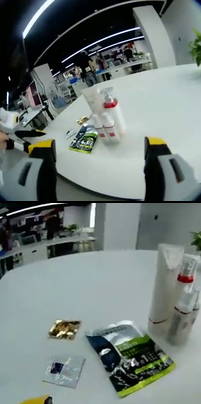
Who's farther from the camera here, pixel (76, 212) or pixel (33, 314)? pixel (76, 212)
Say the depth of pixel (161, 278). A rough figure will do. 0.24 m
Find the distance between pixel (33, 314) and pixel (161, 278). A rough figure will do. 0.34 m
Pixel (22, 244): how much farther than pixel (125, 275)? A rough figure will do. 2.77 m
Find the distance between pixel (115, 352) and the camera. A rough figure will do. 0.26 m
